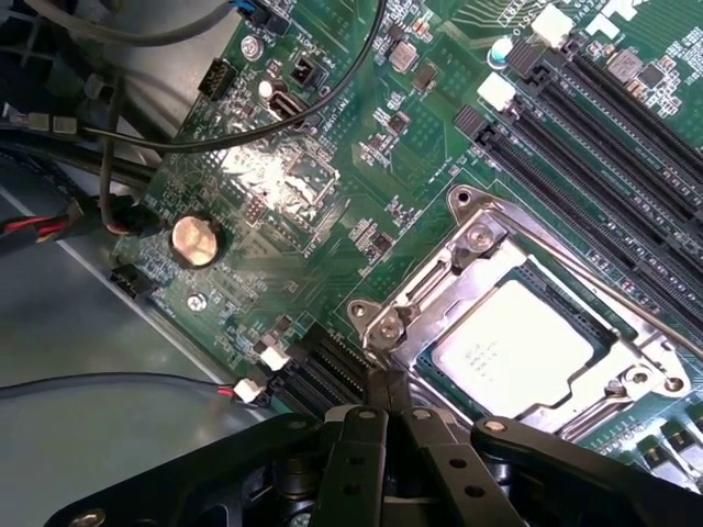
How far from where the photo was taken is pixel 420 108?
0.463ft

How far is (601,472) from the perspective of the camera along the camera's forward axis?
3.29 inches

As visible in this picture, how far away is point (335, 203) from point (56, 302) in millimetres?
113

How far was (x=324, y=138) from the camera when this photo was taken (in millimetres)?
152

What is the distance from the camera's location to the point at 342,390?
17.4cm

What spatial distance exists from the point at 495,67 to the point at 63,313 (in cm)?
17.5

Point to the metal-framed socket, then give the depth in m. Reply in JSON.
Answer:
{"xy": [516, 343], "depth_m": 0.147}

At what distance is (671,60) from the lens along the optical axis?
4.77 inches

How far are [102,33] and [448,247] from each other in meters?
0.11

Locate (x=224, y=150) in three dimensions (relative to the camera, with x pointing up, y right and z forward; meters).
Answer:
(0.044, -0.048, 0.163)

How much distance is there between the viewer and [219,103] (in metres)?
0.16

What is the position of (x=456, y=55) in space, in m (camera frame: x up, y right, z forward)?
(0.067, 0.033, 0.134)

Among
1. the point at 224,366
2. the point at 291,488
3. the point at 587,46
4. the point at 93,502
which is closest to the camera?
the point at 93,502

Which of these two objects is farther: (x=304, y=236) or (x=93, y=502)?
(x=304, y=236)

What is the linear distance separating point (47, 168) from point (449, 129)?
7.14 inches

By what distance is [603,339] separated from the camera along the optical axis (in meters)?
0.14

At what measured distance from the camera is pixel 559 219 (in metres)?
0.14

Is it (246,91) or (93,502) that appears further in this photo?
(246,91)

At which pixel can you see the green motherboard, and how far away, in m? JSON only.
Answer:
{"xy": [328, 220], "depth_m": 0.160}
